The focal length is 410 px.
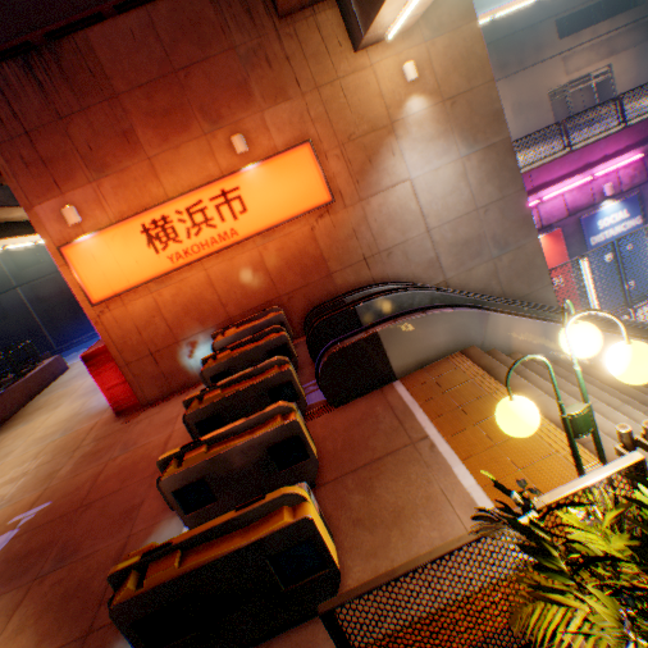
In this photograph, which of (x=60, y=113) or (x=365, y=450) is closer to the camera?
(x=365, y=450)

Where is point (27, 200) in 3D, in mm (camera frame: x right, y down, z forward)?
(-7142, -3001, 9717)

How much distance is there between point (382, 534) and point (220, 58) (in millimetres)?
10334

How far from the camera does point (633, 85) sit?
3534 cm

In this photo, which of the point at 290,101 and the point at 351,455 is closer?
the point at 351,455

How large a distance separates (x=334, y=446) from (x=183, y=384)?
6536 millimetres

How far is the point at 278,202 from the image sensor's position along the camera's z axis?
10.3 m

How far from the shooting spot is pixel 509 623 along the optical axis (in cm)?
267

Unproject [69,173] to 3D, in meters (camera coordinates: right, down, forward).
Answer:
(-6.13, -3.65, 9.67)

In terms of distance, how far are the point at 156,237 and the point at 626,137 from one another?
17.8 meters

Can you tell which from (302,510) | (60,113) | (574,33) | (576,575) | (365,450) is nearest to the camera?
(576,575)

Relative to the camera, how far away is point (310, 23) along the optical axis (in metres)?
9.40

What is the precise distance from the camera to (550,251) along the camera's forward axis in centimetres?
1634

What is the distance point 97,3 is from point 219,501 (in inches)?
425

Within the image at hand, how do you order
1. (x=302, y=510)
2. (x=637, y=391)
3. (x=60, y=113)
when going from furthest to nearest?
(x=60, y=113)
(x=637, y=391)
(x=302, y=510)

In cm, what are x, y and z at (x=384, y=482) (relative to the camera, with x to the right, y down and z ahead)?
(77, 198, 534)

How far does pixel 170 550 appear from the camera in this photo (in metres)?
3.99

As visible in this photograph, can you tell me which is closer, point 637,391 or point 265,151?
point 637,391

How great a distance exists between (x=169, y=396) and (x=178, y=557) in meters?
8.20

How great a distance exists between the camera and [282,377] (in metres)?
7.17

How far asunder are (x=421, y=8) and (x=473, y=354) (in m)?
7.47

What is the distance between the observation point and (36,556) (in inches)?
280

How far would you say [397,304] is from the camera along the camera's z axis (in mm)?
9121
